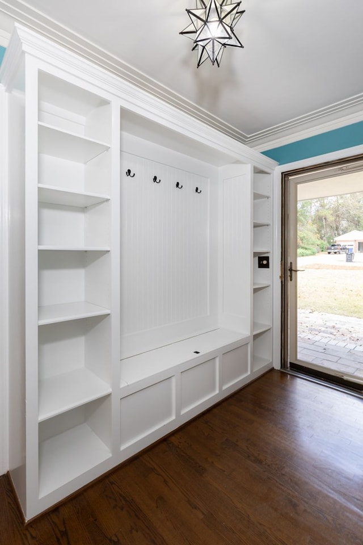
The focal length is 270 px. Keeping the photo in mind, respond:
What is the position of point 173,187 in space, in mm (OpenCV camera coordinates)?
(-77, -798, 2549)

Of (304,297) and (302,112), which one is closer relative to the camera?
(302,112)

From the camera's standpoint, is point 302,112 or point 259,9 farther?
point 302,112

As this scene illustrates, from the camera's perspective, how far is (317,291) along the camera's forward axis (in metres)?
3.05

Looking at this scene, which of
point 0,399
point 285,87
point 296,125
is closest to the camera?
point 0,399

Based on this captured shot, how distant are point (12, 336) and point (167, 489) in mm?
1275

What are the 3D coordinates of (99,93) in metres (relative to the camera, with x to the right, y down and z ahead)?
(-0.49, -1.06, 1.61)

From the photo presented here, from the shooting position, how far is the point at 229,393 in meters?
2.58

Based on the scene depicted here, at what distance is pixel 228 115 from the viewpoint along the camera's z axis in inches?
104

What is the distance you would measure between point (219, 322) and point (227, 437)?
126 cm

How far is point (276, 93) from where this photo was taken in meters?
2.31

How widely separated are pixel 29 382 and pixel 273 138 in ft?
10.8

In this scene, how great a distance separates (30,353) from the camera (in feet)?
4.48

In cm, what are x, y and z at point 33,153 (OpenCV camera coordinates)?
(-73, -59, 134)

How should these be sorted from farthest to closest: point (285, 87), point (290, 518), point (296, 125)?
point (296, 125)
point (285, 87)
point (290, 518)

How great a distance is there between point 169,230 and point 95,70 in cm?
130

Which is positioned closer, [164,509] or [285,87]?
[164,509]

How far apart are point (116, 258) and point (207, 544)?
1529 millimetres

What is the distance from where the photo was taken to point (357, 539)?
1.31m

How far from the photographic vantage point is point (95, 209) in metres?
1.84

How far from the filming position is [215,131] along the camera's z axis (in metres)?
2.37

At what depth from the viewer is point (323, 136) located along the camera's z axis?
9.21 feet

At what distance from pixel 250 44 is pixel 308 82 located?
694 mm
